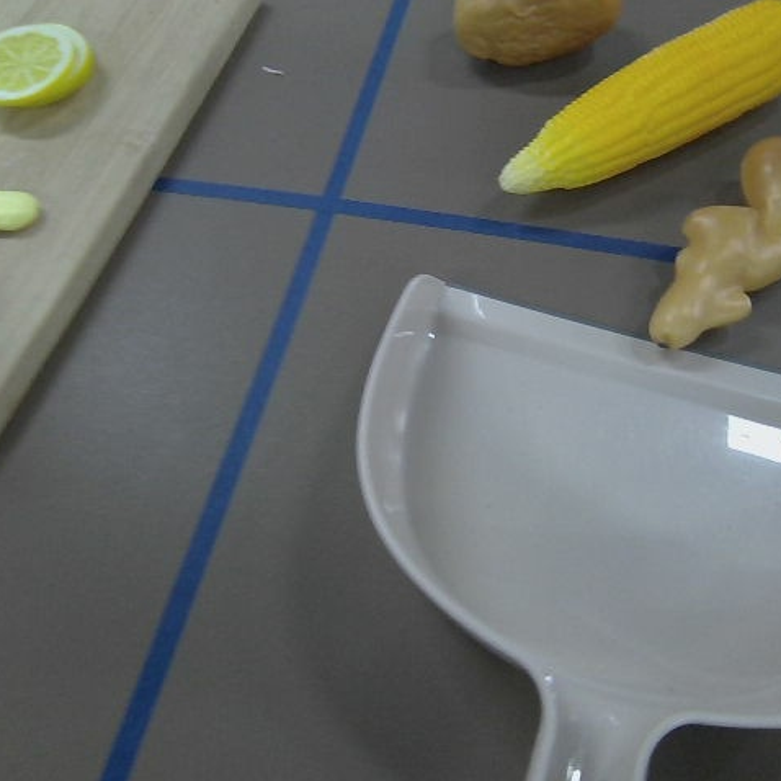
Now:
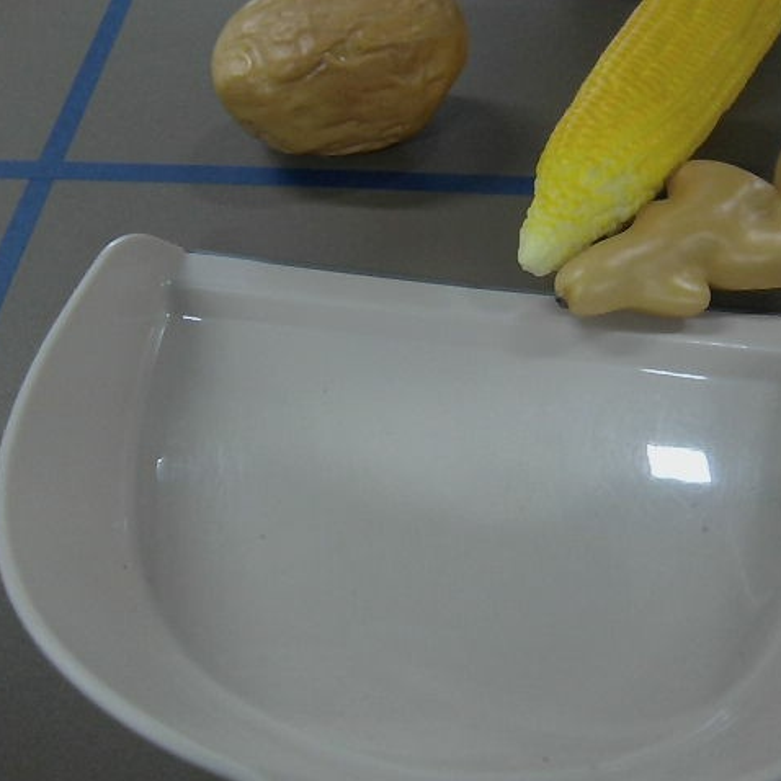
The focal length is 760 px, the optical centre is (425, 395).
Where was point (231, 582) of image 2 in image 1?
[464, 537]
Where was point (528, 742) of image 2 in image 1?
[663, 677]
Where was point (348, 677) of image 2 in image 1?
[542, 614]
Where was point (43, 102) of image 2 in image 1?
[324, 144]
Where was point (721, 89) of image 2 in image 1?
moved
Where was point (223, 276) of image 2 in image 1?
[465, 311]
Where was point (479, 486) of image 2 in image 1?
[643, 497]
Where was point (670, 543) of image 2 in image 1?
[780, 559]
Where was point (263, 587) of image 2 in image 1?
[486, 544]
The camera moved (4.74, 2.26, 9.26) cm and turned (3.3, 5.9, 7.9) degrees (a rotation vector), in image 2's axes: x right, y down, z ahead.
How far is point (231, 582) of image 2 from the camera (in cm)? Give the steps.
Match in image 1: (464, 537)
Lens distortion: small
Without the rotation = (464, 537) rotated by (-3.3, -5.9, -7.9) degrees = (408, 581)
Disparity in x = 408 - 231 = 177 px
Pixels from centre = 408 - 425 = -17 px
Depth = (focal length · move right - pixels from centre · move ahead) / disparity = (760 · 4.74 - (-17) · 9.26) / 177 = (3602.4 - (-157.42)) / 177 = 3759.82 / 177 = 21.2 cm
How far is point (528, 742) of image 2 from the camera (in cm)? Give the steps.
Match in image 1: (663, 677)
Lens distortion: small
Without the rotation = (663, 677) rotated by (-3.3, -5.9, -7.9) degrees = (623, 689)
Disparity in x = 623 - 528 = 95 px
Pixels from centre = 623 - 425 = 198 px
Depth = (focal length · move right - pixels from centre · move ahead) / disparity = (760 · 4.74 - 198 · 9.26) / 95 = (3602.4 - 1833.48) / 95 = 1768.92 / 95 = 18.6 cm
